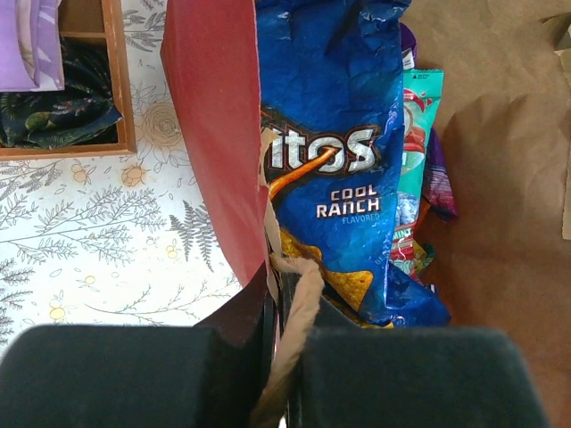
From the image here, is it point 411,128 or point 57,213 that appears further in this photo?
point 57,213

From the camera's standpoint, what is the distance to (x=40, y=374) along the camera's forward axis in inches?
1.22

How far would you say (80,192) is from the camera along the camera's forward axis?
1.032 feet

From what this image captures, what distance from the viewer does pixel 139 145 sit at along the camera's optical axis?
1.058 ft

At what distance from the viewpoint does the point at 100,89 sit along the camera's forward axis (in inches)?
10.20

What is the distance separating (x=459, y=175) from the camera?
0.884 ft

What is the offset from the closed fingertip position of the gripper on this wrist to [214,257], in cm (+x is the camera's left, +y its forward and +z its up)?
(7.1, 20.4, -2.0)

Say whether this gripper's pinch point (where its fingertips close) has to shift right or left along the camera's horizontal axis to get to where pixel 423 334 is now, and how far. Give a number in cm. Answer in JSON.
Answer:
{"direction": "right", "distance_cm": 1.7}

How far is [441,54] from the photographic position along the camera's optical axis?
23.9 cm

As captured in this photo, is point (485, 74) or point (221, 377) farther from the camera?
point (485, 74)

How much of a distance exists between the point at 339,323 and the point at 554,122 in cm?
21.8

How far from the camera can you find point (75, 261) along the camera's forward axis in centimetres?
32.0

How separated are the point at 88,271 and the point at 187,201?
113mm

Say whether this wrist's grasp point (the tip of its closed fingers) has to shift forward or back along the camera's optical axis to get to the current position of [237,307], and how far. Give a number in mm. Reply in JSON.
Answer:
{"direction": "back", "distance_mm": 60}

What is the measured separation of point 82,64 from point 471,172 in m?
0.308

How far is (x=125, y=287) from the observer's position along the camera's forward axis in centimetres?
33.5

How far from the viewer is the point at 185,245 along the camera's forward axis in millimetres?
344

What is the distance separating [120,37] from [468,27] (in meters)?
0.266

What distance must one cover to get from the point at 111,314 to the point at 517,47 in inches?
15.11

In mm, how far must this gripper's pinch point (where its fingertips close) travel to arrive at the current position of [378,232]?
134

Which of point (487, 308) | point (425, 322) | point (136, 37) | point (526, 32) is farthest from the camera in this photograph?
point (136, 37)

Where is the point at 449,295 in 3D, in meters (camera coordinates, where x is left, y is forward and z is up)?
(-0.134, 0.286, -0.064)

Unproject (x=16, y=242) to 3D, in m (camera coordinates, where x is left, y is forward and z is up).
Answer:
(0.242, 0.306, -0.021)

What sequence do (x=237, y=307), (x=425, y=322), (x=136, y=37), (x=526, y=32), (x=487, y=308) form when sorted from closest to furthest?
(x=237, y=307) → (x=526, y=32) → (x=487, y=308) → (x=425, y=322) → (x=136, y=37)

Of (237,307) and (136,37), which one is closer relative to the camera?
(237,307)

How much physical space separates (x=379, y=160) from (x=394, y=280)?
96mm

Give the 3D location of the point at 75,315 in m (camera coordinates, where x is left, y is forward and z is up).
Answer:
(0.202, 0.326, -0.092)
